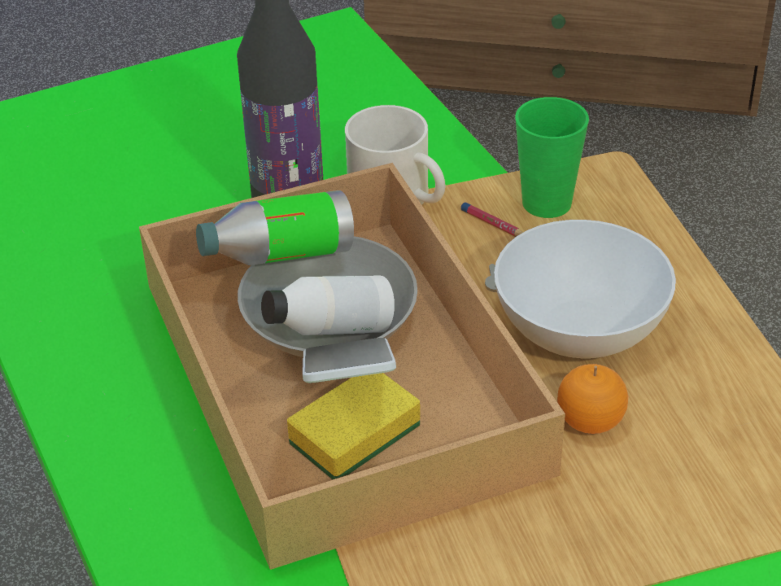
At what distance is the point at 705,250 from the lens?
108.82 inches

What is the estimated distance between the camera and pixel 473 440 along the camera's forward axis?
3.957ft

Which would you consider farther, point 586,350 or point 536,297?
point 536,297

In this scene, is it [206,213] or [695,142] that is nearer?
[206,213]

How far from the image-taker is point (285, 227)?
54.29 inches

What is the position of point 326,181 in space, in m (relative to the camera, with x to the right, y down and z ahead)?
(-0.063, -0.110, 1.474)

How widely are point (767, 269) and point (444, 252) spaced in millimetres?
1469

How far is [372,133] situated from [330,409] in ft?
1.287

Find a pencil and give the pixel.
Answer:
[490, 219]

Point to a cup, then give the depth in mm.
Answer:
[550, 155], 1480 mm

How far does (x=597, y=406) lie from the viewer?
1274 mm

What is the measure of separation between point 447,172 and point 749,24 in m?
1.434

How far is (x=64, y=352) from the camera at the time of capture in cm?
140.9

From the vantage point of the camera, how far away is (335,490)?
3.860 ft

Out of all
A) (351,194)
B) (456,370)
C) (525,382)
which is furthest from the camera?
(351,194)

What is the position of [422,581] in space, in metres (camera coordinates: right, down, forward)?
(0.026, 0.230, 1.194)

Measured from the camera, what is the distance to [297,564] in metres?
1.213

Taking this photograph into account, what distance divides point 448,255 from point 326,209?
12.2cm

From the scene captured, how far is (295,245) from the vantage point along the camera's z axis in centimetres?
138.8
